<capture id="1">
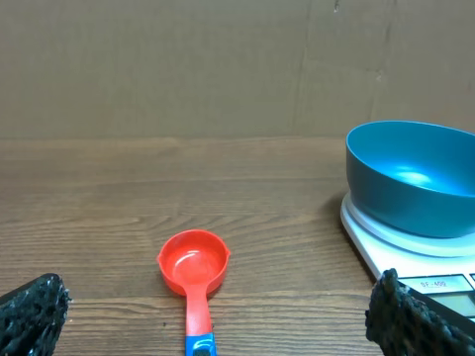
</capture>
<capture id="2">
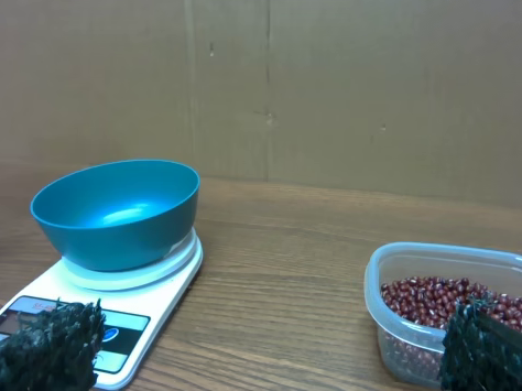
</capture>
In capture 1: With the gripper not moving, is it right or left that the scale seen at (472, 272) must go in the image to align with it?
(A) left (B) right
A
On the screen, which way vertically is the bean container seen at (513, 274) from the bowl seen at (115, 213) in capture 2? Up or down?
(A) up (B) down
B
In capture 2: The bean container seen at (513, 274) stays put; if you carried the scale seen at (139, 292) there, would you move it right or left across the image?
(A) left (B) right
B
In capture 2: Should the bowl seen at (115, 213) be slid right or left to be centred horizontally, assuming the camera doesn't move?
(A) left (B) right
B
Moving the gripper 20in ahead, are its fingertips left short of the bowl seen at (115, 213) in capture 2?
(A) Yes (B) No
B
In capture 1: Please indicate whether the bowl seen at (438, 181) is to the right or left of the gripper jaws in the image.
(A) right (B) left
A
